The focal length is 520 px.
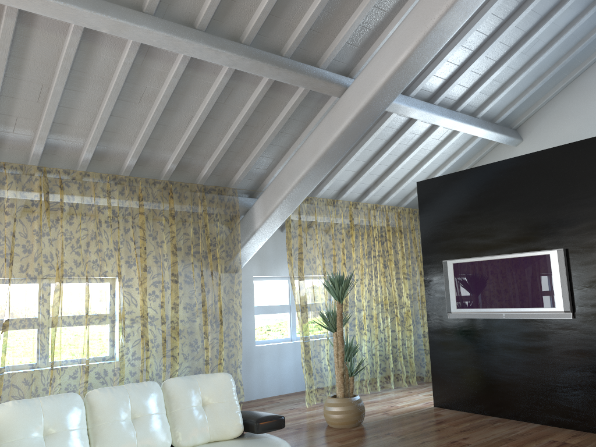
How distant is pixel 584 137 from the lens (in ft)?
20.7

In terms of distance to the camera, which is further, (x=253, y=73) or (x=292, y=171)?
(x=292, y=171)

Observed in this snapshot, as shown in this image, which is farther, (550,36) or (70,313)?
(70,313)

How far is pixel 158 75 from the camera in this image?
174 inches

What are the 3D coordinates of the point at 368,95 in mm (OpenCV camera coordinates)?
(641, -1158, 4679)

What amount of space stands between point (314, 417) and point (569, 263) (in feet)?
9.92

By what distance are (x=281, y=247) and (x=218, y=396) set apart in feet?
13.2

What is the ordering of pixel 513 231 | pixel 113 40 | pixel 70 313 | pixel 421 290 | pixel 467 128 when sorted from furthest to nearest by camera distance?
pixel 421 290 > pixel 70 313 > pixel 467 128 > pixel 513 231 > pixel 113 40

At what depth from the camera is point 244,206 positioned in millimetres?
6186

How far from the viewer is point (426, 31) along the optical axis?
421 cm

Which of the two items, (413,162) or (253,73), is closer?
(253,73)

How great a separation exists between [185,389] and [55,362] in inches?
235

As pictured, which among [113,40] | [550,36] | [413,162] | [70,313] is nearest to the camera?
[113,40]

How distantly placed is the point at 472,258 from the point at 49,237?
8004 mm

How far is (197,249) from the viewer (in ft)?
36.5

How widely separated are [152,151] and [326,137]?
5.78ft

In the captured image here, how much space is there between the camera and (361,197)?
7.36 metres

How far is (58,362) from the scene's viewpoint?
899 centimetres

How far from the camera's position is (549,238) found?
4920 mm

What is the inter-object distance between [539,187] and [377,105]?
1795 mm

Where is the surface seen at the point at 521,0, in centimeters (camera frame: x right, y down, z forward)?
(219, -219, 507)

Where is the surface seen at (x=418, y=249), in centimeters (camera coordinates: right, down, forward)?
(356, 76, 1520)

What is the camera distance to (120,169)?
5.27 metres
